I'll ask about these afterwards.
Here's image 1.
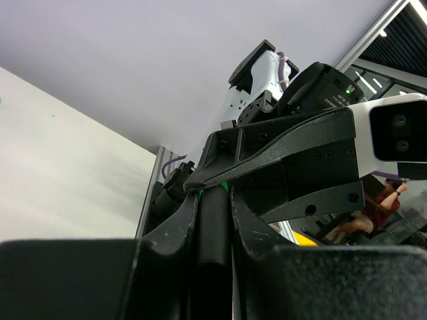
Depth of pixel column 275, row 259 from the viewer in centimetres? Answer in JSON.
{"result_cm": 3.8}
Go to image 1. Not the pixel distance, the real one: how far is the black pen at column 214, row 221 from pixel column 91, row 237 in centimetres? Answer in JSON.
{"result_cm": 42.0}
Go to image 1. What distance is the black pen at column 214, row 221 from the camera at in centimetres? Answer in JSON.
{"result_cm": 10.0}
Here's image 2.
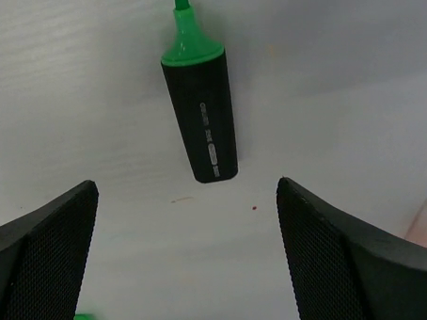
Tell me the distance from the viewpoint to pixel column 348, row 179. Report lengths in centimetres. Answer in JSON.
{"result_cm": 22.1}
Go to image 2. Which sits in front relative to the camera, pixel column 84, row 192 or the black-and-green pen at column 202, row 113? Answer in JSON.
{"result": "pixel column 84, row 192"}
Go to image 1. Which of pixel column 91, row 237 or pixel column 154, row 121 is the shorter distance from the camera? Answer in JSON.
{"result": "pixel column 91, row 237"}
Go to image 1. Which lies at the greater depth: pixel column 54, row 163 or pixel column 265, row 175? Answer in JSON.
{"result": "pixel column 54, row 163"}
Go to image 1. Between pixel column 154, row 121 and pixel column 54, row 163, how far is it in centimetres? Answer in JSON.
{"result_cm": 34.9}
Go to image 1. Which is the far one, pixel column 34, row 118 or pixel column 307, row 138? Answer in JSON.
{"result": "pixel column 34, row 118"}
